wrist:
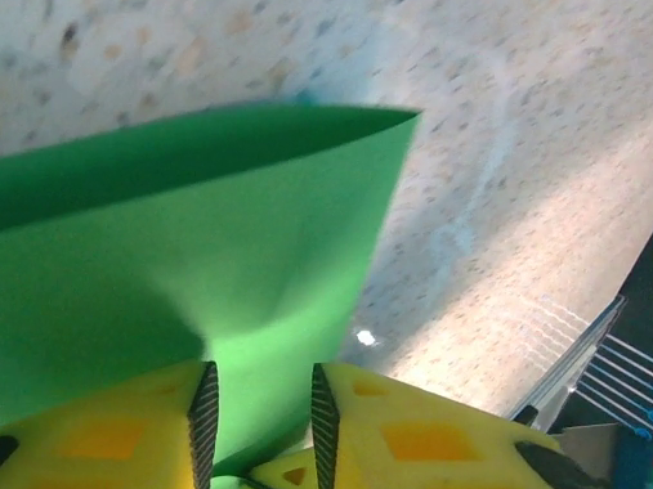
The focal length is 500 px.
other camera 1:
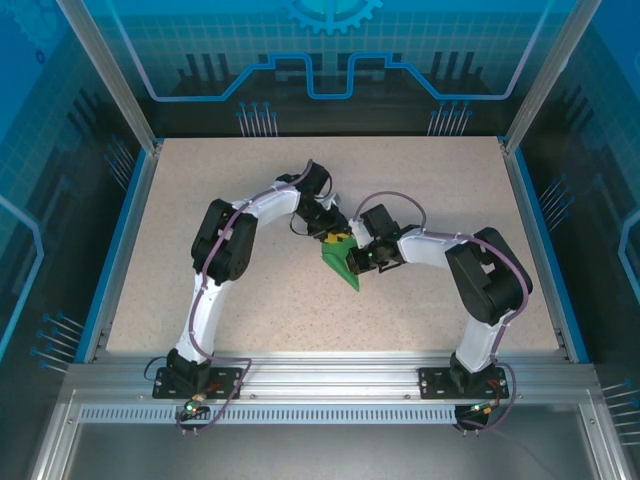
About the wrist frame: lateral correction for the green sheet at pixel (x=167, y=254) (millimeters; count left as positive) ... 16
